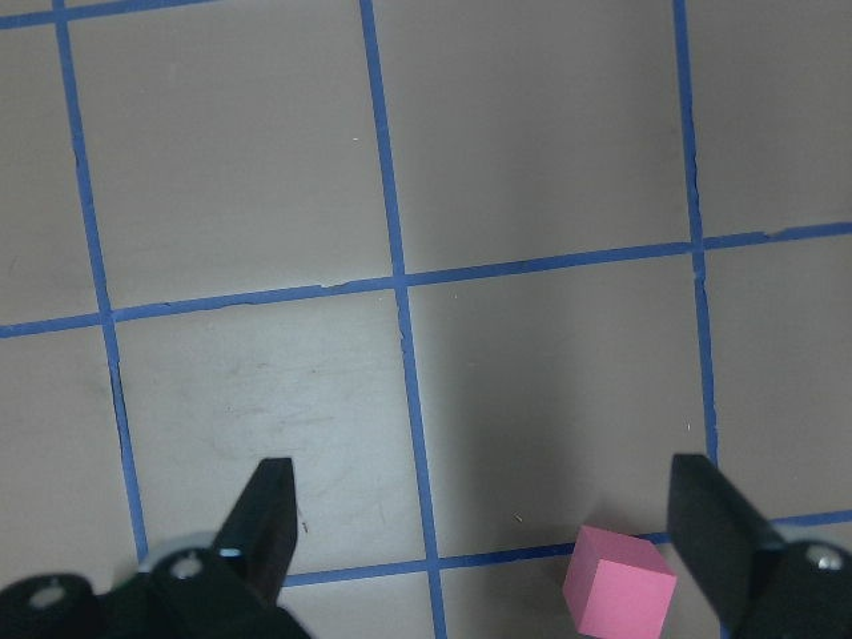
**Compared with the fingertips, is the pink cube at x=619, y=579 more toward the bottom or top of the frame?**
Bottom

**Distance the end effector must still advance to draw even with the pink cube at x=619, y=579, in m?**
Around 0.259 m

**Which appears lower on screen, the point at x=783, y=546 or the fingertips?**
The point at x=783, y=546

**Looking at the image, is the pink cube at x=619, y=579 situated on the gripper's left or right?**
Right

